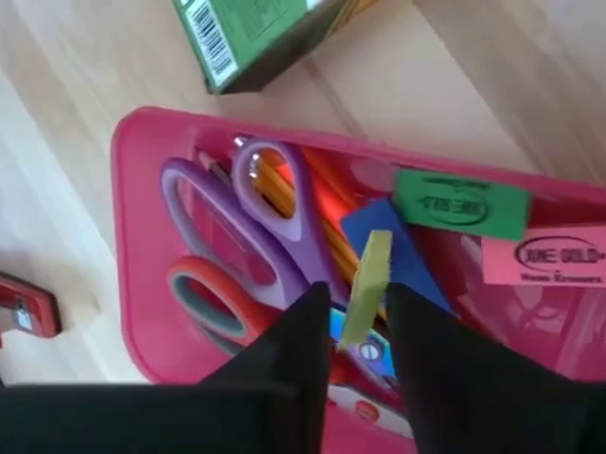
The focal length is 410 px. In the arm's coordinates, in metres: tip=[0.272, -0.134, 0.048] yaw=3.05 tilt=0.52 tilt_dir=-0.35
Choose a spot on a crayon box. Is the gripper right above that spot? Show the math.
Crayon box: at (259, 35)
Spot straight below the gripper: (408, 262)
Gap right in the image: about -0.054 m
Gap up in the image: about 0.078 m
Image right, in the arm's axes = (cos(yaw), sin(yaw)) = (cos(3.05), sin(3.05)) = (-0.996, 0.091)
Image up, in the arm's axes = (-sin(yaw), cos(yaw)) = (-0.091, -0.996)
Move = gap right * image right + gap up * image up = -0.054 * (-0.996, 0.091) + 0.078 * (-0.091, -0.996) = (0.047, -0.083) m
Goal = tip + move = (0.272, -0.134) + (0.047, -0.083) = (0.319, -0.217) m
Length of the move = sqrt(0.047^2 + (-0.083)^2) = 0.095 m
Lined up (within 0.02 m)? 0.095 >= 0.02, so no
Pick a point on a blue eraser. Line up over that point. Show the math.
Blue eraser: at (412, 273)
Spot straight below the gripper: (408, 262)
Gap right in the image: about 0.001 m
Gap up in the image: about -0.004 m
Image right, in the arm's axes = (cos(yaw), sin(yaw)) = (cos(3.05), sin(3.05)) = (-0.996, 0.091)
Image up, in the arm's axes = (-sin(yaw), cos(yaw)) = (-0.091, -0.996)
Move = gap right * image right + gap up * image up = 0.001 * (-0.996, 0.091) + (-0.004) * (-0.091, -0.996) = (-0.001, 0.004) m
Goal = tip + move = (0.272, -0.134) + (-0.001, 0.004) = (0.271, -0.130) m
Length of the move = sqrt((-0.001)^2 + 0.004^2) = 0.004 m
Lined up already (within 0.02 m)? 0.004 < 0.02, so yes
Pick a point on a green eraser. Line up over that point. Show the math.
Green eraser: at (458, 206)
Spot straight below the gripper: (408, 262)
Gap right in the image: about 0.015 m
Gap up in the image: about 0.020 m
Image right, in the arm's axes = (cos(yaw), sin(yaw)) = (cos(3.05), sin(3.05)) = (-0.996, 0.091)
Image up, in the arm's axes = (-sin(yaw), cos(yaw)) = (-0.091, -0.996)
Move = gap right * image right + gap up * image up = 0.015 * (-0.996, 0.091) + 0.020 * (-0.091, -0.996) = (-0.017, -0.019) m
Goal = tip + move = (0.272, -0.134) + (-0.017, -0.019) = (0.255, -0.153) m
Length of the move = sqrt((-0.017)^2 + (-0.019)^2) = 0.025 m
Lined up already (within 0.02 m)? 0.025 >= 0.02, so no
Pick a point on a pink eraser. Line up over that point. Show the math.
Pink eraser: at (582, 256)
Spot straight below the gripper: (408, 262)
Gap right in the image: about 0.053 m
Gap up in the image: about 0.008 m
Image right, in the arm's axes = (cos(yaw), sin(yaw)) = (cos(3.05), sin(3.05)) = (-0.996, 0.091)
Image up, in the arm's axes = (-sin(yaw), cos(yaw)) = (-0.091, -0.996)
Move = gap right * image right + gap up * image up = 0.053 * (-0.996, 0.091) + 0.008 * (-0.091, -0.996) = (-0.054, -0.003) m
Goal = tip + move = (0.272, -0.134) + (-0.054, -0.003) = (0.218, -0.137) m
Length of the move = sqrt((-0.054)^2 + (-0.003)^2) = 0.054 m
Lined up already (within 0.02 m)? 0.054 >= 0.02, so no
